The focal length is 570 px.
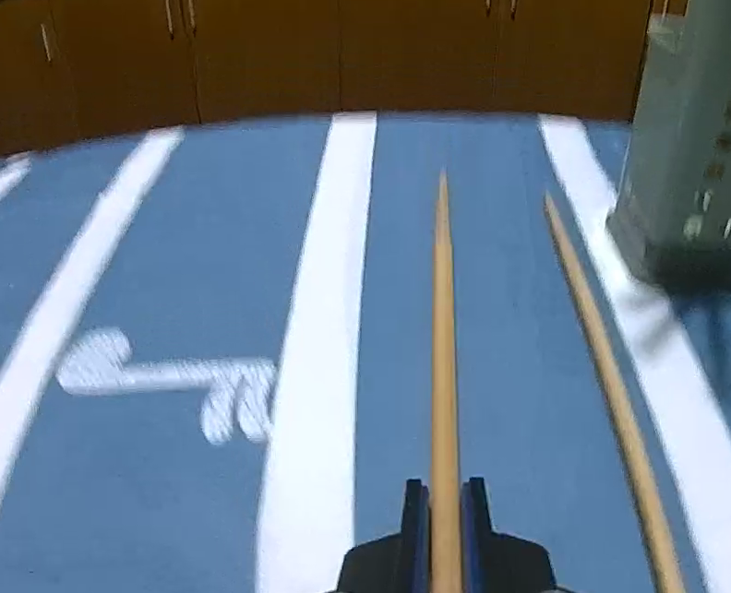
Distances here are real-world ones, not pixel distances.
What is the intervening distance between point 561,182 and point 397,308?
135mm

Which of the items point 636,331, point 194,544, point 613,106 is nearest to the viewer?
point 194,544

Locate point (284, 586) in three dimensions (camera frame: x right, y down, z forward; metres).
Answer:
(-0.025, 0.079, 0.142)

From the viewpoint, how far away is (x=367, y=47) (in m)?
1.285

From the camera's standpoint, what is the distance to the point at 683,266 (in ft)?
0.722

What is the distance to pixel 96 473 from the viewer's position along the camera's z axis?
0.174 meters

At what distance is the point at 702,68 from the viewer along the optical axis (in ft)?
0.529

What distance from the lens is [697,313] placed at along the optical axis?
0.213 meters

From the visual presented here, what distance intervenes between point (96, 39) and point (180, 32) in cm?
24.2

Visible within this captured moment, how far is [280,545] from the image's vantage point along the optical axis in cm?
15.2

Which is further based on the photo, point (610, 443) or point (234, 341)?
point (234, 341)

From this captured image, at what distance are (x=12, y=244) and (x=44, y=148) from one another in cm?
146.7

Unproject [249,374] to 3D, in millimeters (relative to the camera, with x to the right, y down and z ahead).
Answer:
(-43, 28, 203)

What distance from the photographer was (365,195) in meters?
0.288

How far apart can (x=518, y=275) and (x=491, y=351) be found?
4.8cm

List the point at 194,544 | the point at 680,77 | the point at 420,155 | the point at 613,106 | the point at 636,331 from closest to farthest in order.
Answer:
the point at 194,544, the point at 680,77, the point at 636,331, the point at 420,155, the point at 613,106

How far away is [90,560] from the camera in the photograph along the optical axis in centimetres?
14.9

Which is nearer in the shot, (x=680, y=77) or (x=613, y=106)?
(x=680, y=77)

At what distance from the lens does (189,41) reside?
1270 millimetres

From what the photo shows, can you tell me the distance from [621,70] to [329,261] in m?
1.334

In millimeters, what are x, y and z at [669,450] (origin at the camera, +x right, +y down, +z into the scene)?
(101, 50, 164)

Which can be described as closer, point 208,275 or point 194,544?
point 194,544

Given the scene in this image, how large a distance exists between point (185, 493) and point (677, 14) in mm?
1481
